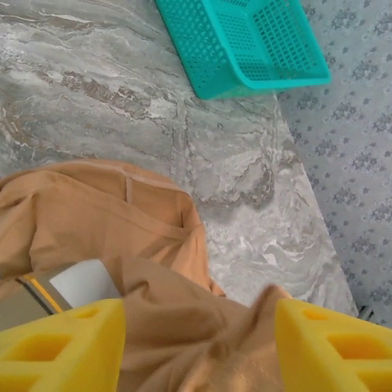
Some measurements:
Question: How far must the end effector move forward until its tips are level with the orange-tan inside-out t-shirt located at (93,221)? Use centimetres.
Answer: 22 centimetres from the fingertips.

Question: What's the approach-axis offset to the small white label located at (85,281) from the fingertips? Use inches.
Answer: It's 5 inches.

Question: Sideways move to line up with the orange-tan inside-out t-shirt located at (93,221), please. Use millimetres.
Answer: About 110 millimetres left, I think.

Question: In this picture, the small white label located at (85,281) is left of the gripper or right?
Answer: left

